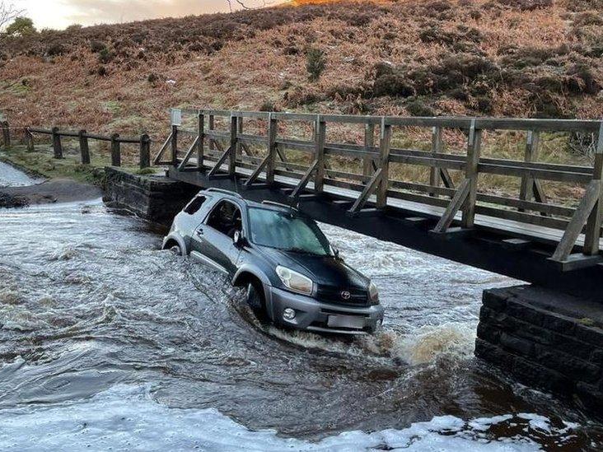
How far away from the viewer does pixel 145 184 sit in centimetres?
1536

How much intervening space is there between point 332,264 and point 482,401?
2497 millimetres

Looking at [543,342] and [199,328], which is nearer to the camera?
[543,342]

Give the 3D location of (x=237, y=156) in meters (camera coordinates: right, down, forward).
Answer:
(-1.36, -1.47, 12.97)

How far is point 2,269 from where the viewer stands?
9344 millimetres

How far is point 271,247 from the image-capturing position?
7.97 metres

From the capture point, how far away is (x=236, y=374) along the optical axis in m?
6.25

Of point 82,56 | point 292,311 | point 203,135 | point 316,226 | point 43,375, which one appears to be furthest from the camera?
point 82,56

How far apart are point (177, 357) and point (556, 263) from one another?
156 inches

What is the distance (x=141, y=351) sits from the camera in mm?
6565

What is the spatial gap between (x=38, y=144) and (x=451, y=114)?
1751 cm

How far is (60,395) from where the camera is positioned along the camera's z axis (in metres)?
5.42

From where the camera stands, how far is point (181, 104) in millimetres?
29368

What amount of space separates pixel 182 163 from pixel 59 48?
109ft

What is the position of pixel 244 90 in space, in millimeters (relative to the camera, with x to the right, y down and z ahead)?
(-2805, -6646, 29852)

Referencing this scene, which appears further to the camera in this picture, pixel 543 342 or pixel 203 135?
pixel 203 135

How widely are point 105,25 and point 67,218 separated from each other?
3948 cm

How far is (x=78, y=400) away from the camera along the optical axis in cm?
535

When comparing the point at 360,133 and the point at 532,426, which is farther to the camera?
the point at 360,133

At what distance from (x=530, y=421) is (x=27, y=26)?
54545 mm

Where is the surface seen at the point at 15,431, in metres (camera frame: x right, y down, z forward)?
(-2.25, 1.62, 4.69)

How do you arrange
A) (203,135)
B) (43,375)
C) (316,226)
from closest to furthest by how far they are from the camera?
(43,375), (316,226), (203,135)

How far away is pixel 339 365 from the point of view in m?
6.75
